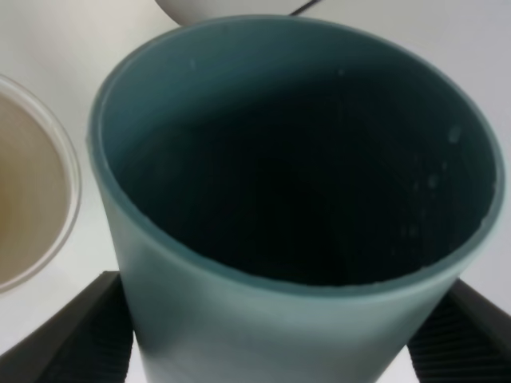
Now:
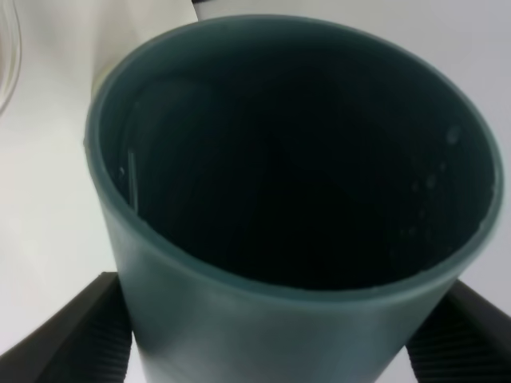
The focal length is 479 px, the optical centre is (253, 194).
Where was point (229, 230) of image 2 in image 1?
[291, 267]
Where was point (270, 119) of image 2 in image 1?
[287, 162]
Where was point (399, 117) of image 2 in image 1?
[396, 129]
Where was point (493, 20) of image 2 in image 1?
out of view
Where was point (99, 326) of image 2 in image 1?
on the gripper
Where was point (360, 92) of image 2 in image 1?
[355, 117]
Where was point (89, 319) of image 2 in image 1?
on the gripper
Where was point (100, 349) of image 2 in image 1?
on the gripper
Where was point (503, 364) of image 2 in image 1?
on the gripper
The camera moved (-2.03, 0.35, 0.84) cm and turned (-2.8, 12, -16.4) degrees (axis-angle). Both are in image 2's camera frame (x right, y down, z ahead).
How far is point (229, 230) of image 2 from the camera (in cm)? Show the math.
In image 1: (291, 267)
Lens distortion: small
Without the rotation = (291, 267) rotated by (2.8, -12, 16.4) degrees = (173, 237)
Parallax in x = 173 - 229 = -56 px
Pixels from centre = 173 - 253 = -80 px
Depth = (focal length * move right - pixels from centre * move ahead) / parallax = (479 * (-2.03) - (-80) * 0.84) / (-56) = (-972.37 - (-67.2)) / (-56) = -905.17 / (-56) = 16.2 cm
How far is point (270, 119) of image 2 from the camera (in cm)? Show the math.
In image 1: (287, 162)
Lens distortion: small
Without the rotation = (287, 162) rotated by (2.8, -12, 16.4) degrees = (199, 135)
Parallax in x = 199 - 270 = -71 px
Pixels from centre = 199 - 253 = -54 px
Depth = (focal length * move right - pixels from centre * move ahead) / parallax = (479 * (-2.03) - (-54) * 0.84) / (-71) = (-972.37 - (-45.36)) / (-71) = -927.01 / (-71) = 13.1 cm
